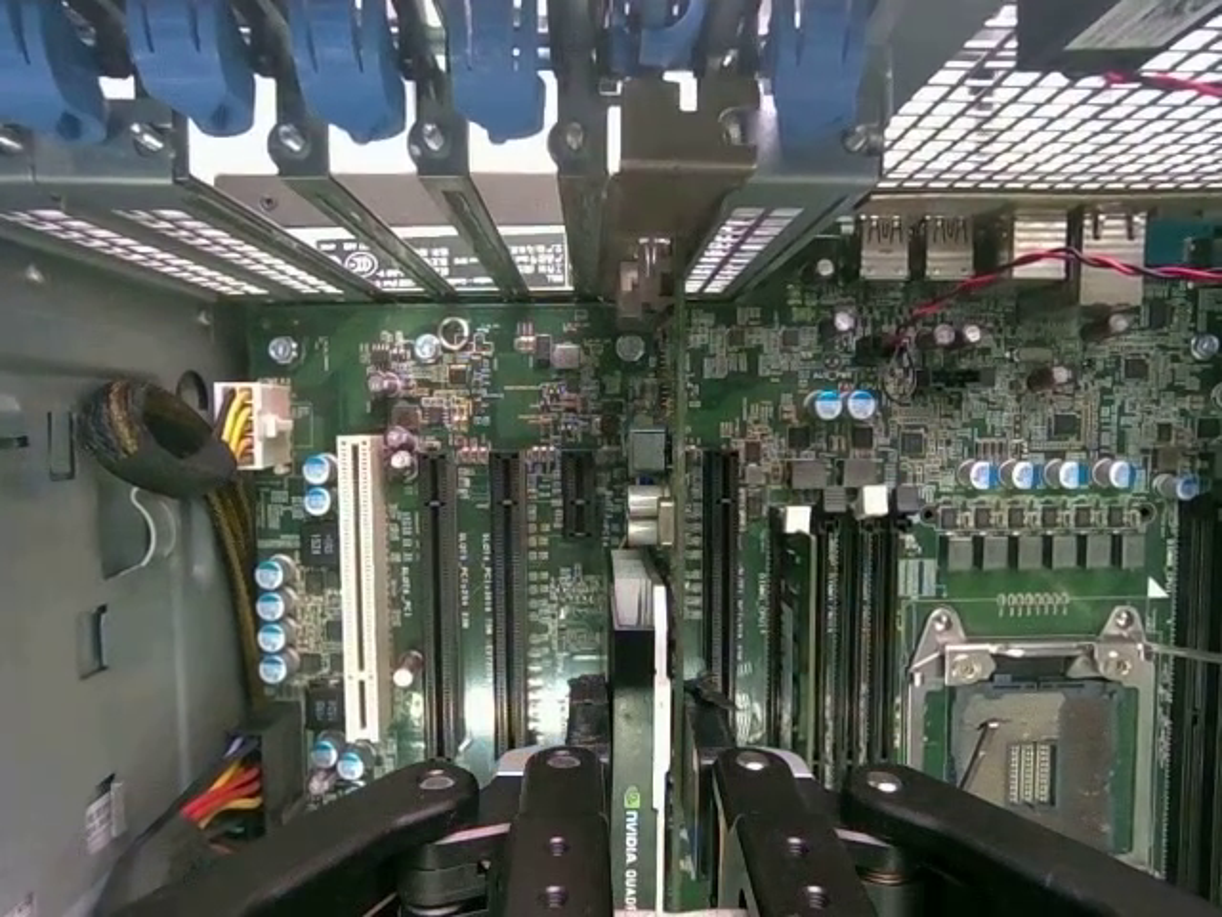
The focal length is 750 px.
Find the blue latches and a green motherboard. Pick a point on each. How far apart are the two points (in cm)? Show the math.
Blue latches: at (344, 58), depth ≈ 9.2 cm
Green motherboard: at (478, 478), depth ≈ 21.9 cm
Offset in the image plane ≈ 5.4 cm
Depth offset = 21.9 - 9.2 = 12.7 cm
Distance = sqrt(offset in the image plane^2 + depth offset^2) = sqrt(5.4^2 + 12.7^2) = 13.8 cm
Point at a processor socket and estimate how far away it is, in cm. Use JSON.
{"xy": [1032, 736], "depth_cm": 22.5}
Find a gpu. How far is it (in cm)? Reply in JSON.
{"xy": [642, 707], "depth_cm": 13.8}
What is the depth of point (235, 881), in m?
0.08
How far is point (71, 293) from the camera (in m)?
0.15
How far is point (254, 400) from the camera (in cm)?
19.4
